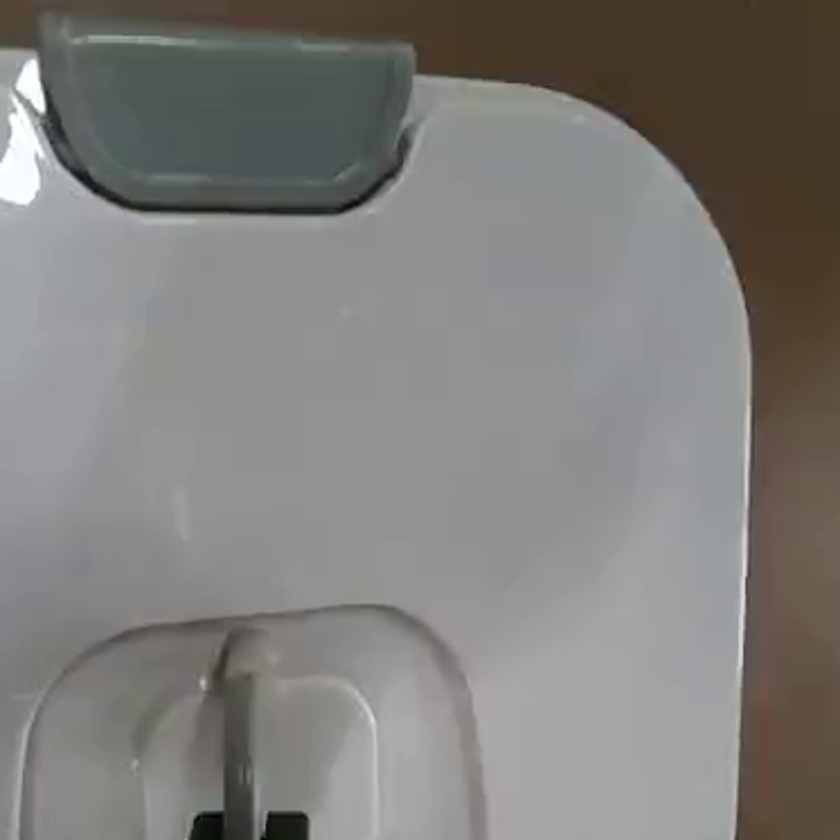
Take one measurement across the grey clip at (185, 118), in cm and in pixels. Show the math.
Actual span ≈ 6.4 cm
Edges: (46, 108), (405, 136)
Apparent span = √((405 − 46)² + (136 − 108)²) = 360 px
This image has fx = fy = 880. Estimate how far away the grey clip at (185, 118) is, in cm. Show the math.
Distance = focal length × actual span ÷ apparent span = 880 × 6.4 ÷ 360 = 15.6 cm
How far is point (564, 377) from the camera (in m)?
0.181
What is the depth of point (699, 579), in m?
0.198
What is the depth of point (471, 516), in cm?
18.1
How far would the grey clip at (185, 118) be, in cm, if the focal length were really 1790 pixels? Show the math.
Distance = focal length × actual span ÷ apparent span = 1790 × 6.4 ÷ 360 = 31.8 cm
